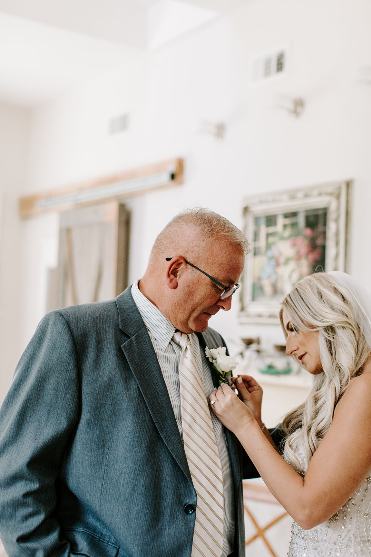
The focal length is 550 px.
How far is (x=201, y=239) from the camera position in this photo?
1.77m

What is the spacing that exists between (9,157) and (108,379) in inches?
234

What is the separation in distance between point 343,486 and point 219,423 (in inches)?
17.5

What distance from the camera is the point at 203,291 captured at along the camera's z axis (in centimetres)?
179

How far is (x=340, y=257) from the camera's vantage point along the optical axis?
359cm

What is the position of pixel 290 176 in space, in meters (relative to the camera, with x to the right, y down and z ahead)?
(0.77, -0.74, 4.02)

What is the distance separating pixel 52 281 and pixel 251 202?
307 centimetres

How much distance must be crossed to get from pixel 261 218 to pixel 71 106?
332cm

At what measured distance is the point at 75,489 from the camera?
5.13 ft

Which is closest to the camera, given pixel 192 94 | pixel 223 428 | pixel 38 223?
pixel 223 428

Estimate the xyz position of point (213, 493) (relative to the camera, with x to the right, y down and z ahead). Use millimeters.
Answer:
(87, 664, 1693)

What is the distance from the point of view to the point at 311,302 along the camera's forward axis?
76.3 inches

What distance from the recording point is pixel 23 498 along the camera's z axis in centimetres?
146

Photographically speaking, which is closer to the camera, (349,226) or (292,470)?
(292,470)

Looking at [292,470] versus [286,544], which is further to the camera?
[286,544]

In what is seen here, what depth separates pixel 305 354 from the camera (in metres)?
2.00

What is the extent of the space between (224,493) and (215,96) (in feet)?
12.0

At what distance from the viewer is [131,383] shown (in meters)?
1.61

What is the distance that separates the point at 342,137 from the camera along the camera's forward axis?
3.68 meters

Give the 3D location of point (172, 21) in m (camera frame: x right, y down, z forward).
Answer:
(-0.12, -2.36, 5.04)

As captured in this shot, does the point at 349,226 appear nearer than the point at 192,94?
Yes

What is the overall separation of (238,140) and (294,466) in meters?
3.09

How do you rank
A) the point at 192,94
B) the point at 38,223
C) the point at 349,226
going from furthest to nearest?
the point at 38,223 > the point at 192,94 > the point at 349,226
